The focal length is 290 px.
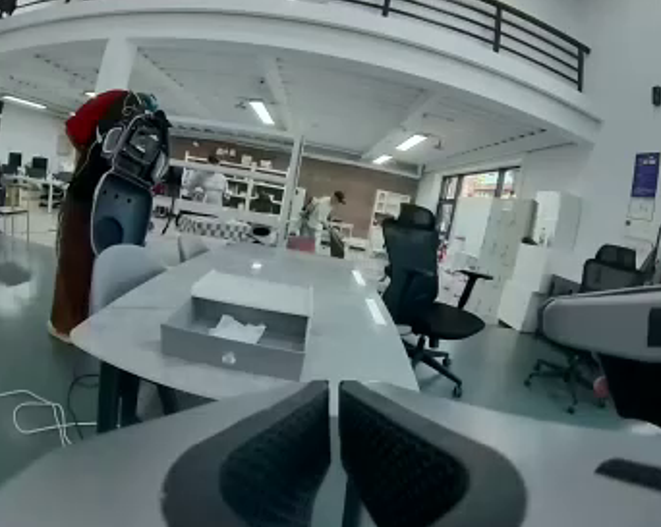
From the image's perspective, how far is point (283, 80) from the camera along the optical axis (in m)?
3.393

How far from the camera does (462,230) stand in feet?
15.745

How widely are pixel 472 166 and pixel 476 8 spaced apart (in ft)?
9.386

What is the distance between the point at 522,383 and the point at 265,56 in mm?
3888

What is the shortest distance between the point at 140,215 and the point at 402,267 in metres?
1.549

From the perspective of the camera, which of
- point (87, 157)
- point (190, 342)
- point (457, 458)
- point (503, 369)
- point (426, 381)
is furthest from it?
point (503, 369)

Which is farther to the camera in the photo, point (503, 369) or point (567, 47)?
point (567, 47)

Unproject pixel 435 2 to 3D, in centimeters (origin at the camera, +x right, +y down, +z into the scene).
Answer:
(110.3, -268.9, 226.4)

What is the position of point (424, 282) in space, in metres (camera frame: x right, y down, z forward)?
(0.599, 0.128, 1.820)

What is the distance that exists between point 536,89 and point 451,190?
2.608 m

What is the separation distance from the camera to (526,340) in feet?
9.223

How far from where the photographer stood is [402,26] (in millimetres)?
2175

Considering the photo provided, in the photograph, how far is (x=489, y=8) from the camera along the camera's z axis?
227.7cm

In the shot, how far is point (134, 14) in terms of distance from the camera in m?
1.989

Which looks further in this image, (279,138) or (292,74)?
(292,74)

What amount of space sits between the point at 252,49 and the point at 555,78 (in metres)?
3.399

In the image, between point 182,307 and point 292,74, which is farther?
point 292,74

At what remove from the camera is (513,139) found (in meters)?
3.902

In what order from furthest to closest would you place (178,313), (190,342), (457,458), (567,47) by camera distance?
(567,47) → (178,313) → (190,342) → (457,458)

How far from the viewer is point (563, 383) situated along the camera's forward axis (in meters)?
1.934

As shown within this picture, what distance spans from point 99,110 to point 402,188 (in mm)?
4942

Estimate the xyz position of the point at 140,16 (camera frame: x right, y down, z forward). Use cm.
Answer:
(-191.5, -243.9, 201.5)

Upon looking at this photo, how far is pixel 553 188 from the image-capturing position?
10.767 ft
